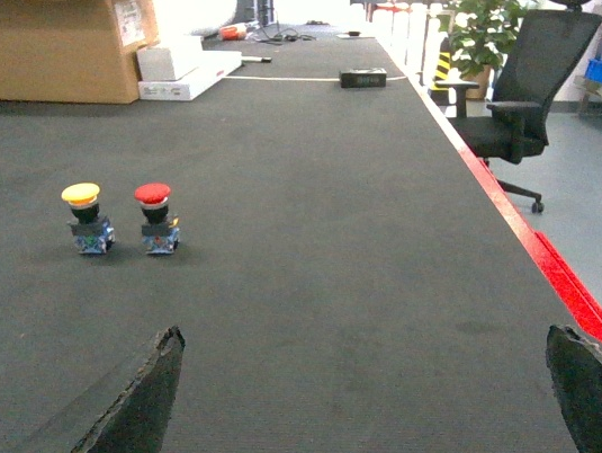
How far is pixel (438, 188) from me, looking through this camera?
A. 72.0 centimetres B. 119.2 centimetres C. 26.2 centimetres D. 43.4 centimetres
A
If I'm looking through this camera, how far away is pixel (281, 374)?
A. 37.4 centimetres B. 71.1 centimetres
A
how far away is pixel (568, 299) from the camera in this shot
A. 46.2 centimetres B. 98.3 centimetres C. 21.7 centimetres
A
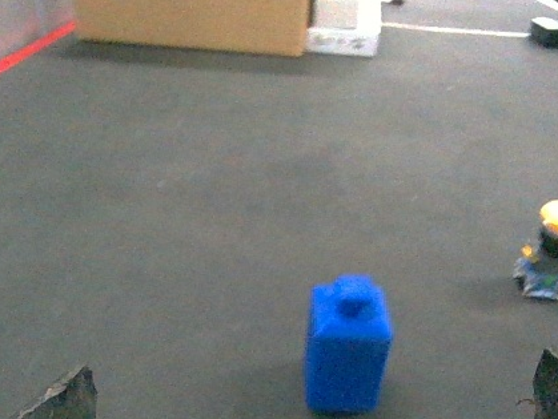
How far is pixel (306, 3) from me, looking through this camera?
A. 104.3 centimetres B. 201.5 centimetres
A
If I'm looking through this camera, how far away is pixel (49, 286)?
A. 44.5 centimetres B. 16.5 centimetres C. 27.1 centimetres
A
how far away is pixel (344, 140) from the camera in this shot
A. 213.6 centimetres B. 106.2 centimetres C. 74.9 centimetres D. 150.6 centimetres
C
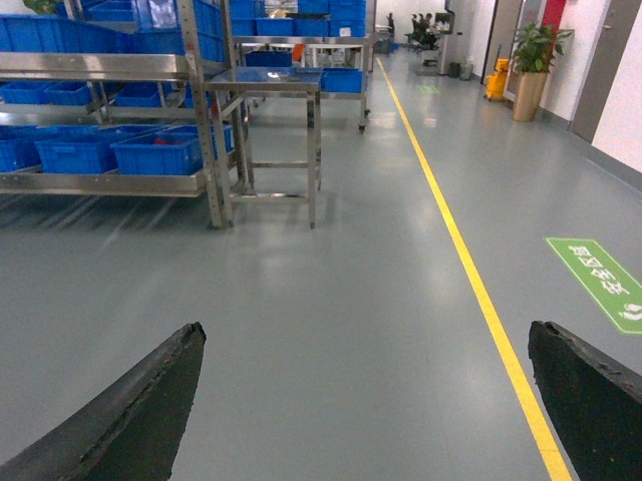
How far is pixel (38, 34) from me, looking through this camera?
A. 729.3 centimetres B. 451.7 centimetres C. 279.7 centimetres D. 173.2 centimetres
D
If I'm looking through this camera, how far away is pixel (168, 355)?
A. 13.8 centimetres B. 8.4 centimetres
B
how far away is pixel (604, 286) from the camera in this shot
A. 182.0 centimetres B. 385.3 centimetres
A
